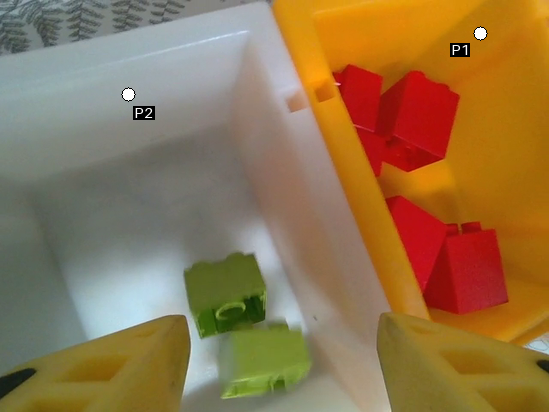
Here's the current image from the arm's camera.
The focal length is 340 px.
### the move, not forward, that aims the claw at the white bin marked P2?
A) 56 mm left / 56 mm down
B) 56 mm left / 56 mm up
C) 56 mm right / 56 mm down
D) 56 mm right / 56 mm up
B)

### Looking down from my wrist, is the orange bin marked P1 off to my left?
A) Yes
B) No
B)

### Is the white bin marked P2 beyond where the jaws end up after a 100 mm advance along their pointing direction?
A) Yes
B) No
B)

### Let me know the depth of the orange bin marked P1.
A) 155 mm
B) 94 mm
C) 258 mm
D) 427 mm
A)

